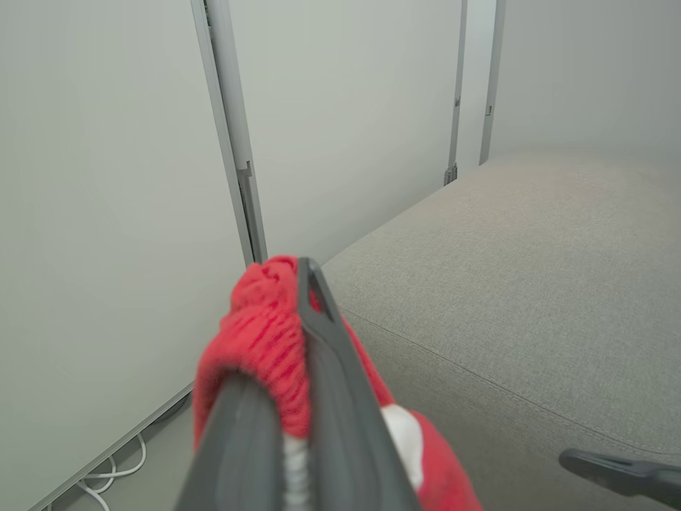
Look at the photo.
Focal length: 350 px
Query: Range to pixel (251, 225)?
[a] 48.7cm
[b] 78.1cm
[c] 30.4cm
Result: b
Query: Pixel (541, 193) or pixel (172, 168): which one is nearer the camera?
[a] pixel (541, 193)
[b] pixel (172, 168)
Result: b
Query: What is the range offset of pixel (635, 69) behind pixel (23, 479)?
[a] 52.7cm
[b] 17.1cm
[c] 24.9cm
[d] 36.2cm
Result: a
Query: How far away does pixel (194, 269) sit from the point where this was shot?
[a] 12.4cm
[b] 21.9cm
[c] 67.7cm
[d] 38.5cm
Result: c
